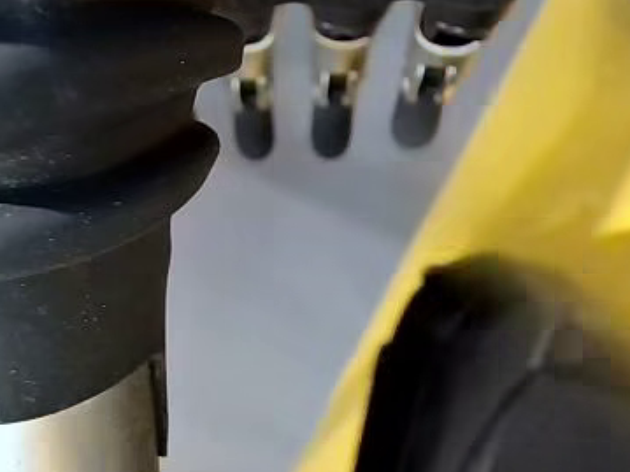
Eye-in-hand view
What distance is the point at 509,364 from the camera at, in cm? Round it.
19
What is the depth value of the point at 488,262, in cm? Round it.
24
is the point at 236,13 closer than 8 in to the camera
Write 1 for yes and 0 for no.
1
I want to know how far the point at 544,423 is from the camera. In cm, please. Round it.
17
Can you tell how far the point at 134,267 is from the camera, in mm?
60
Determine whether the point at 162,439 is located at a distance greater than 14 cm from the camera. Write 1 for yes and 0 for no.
0
